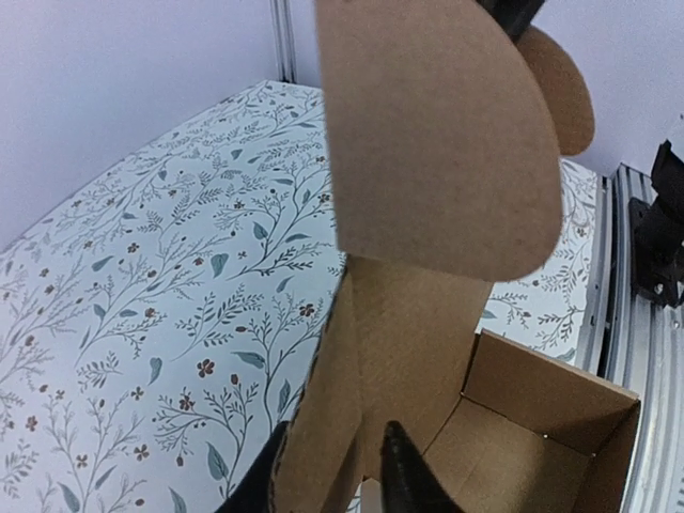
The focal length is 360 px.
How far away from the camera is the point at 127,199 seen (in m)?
0.47

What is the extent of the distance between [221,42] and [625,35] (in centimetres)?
72.8

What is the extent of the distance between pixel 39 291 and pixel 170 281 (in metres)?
0.20

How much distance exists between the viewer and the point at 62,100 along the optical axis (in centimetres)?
41.6

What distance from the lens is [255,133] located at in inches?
22.52

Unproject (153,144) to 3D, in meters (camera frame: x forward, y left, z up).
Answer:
(0.576, 0.331, 0.189)

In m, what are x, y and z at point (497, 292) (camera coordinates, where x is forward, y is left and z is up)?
(0.334, -0.156, -0.041)

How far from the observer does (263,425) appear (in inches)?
9.96

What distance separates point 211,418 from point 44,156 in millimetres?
482

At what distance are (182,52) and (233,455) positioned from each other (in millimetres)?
648

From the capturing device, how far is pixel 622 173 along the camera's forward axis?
0.48 metres

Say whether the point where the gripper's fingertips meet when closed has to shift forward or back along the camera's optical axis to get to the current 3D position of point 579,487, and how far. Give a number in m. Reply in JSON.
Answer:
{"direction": "forward", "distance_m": 0.063}

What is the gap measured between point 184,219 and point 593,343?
0.48 m

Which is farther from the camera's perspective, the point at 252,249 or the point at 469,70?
the point at 252,249

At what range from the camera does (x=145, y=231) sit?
1.359 ft

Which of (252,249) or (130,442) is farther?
(252,249)

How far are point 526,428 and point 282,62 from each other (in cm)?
83.5

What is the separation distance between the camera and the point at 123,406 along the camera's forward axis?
258 millimetres

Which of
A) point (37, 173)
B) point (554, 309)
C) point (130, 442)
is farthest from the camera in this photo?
point (37, 173)

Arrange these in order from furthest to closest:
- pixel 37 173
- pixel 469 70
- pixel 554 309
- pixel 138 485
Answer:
pixel 37 173 → pixel 554 309 → pixel 138 485 → pixel 469 70

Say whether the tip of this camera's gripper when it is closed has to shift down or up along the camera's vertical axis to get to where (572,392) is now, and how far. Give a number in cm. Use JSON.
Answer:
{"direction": "down", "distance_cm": 2.8}

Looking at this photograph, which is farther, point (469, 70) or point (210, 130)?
point (210, 130)

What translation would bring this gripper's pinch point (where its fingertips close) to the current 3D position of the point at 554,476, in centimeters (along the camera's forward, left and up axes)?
(7.5, -13.2, -8.6)

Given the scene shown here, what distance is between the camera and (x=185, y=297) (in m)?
0.34

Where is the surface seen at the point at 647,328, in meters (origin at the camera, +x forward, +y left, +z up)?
(0.284, -0.326, -0.083)

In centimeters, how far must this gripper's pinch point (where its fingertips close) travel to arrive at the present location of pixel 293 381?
19.8

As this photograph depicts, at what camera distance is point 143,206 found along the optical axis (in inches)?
17.74
